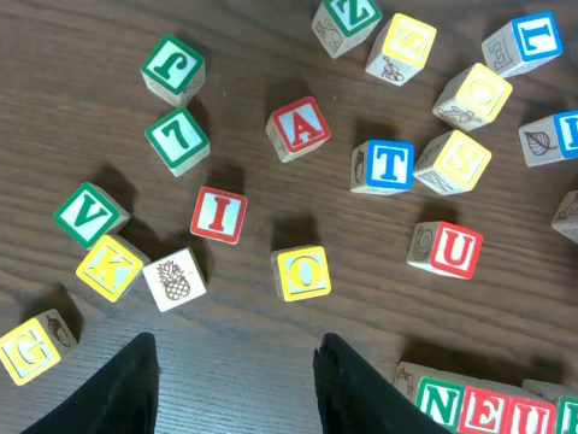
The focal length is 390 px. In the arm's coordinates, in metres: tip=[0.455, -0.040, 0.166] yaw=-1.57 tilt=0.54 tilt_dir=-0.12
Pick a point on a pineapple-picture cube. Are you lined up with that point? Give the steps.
Pineapple-picture cube: at (174, 275)
Spot straight below the gripper: (212, 288)
Error right in the picture ≈ -0.024 m
Error up in the picture ≈ 0.011 m
Picture right, in the arm's axes = (cos(yaw), sin(yaw)) = (cos(-1.57), sin(-1.57)) = (0.001, -1.000)
Picture up, in the arm's axes = (-sin(yaw), cos(yaw)) = (1.000, 0.001)
Move = error right × picture right + error up × picture up = -0.024 × (0.001, -1.000) + 0.011 × (1.000, 0.001) = (0.011, 0.024) m
Target = tip + move = (0.455, -0.040) + (0.011, 0.024) = (0.466, -0.016) m
Length of the move = √(0.011² + 0.024²) = 0.026 m
Lined up (within 0.02 m)? 0.026 ≥ 0.02, so no
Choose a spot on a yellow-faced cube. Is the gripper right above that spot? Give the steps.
Yellow-faced cube: at (301, 275)
Spot straight below the gripper: (212, 288)
Error right in the picture ≈ 0.053 m
Error up in the picture ≈ 0.011 m
Picture right, in the arm's axes = (cos(yaw), sin(yaw)) = (cos(-1.57), sin(-1.57)) = (0.001, -1.000)
Picture up, in the arm's axes = (-sin(yaw), cos(yaw)) = (1.000, 0.001)
Move = error right × picture right + error up × picture up = 0.053 × (0.001, -1.000) + 0.011 × (1.000, 0.001) = (0.011, -0.053) m
Target = tip + move = (0.455, -0.040) + (0.011, -0.053) = (0.466, -0.093) m
Length of the move = √(0.011² + (-0.053)²) = 0.054 m
Lined up (within 0.02 m)? 0.054 ≥ 0.02, so no
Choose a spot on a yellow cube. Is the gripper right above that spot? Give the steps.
Yellow cube: at (473, 98)
Spot straight below the gripper: (212, 288)
Error right in the picture ≈ 0.166 m
Error up in the picture ≈ 0.126 m
Picture right, in the arm's axes = (cos(yaw), sin(yaw)) = (cos(-1.57), sin(-1.57)) = (0.001, -1.000)
Picture up, in the arm's axes = (-sin(yaw), cos(yaw)) = (1.000, 0.001)
Move = error right × picture right + error up × picture up = 0.166 × (0.001, -1.000) + 0.126 × (1.000, 0.001) = (0.126, -0.166) m
Target = tip + move = (0.455, -0.040) + (0.126, -0.166) = (0.581, -0.206) m
Length of the move = √(0.126² + (-0.166)²) = 0.208 m
Lined up (within 0.02 m)? 0.208 ≥ 0.02, so no
